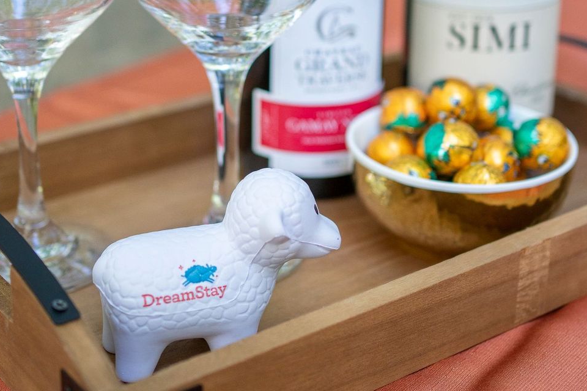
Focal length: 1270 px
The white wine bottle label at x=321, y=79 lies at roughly 70.4 cm from the camera.
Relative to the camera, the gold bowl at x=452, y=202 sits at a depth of 61.3 cm.
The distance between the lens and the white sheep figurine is 53.3 cm.
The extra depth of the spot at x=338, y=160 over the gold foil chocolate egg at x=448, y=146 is 9.5 cm.
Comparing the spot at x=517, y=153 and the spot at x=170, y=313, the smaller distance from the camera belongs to the spot at x=170, y=313.
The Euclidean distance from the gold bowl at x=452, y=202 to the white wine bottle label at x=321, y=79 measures 12.5 cm.
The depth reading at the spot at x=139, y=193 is 72.8 cm.
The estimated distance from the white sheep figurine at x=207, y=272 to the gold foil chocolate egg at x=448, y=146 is 15.8 cm.
